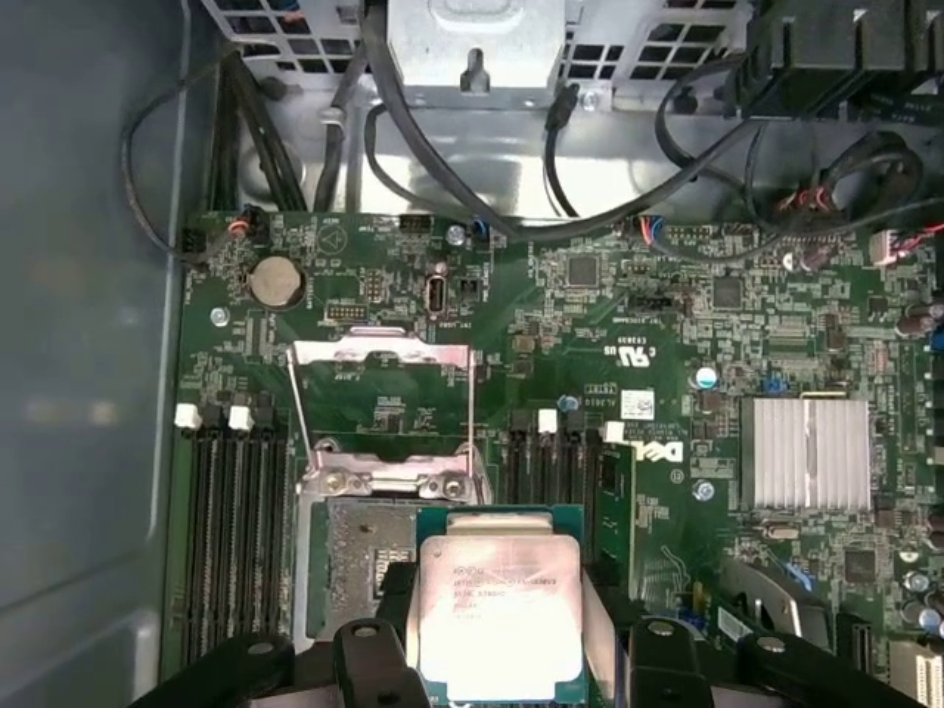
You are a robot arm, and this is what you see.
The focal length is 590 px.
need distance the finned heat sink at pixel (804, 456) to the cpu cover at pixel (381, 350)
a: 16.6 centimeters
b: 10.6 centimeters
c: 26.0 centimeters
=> a
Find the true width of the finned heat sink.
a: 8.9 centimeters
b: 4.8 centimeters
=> b
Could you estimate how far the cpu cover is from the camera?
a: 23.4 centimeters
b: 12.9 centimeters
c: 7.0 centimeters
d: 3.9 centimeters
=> a
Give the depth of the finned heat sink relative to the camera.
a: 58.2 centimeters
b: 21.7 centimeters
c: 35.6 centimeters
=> b
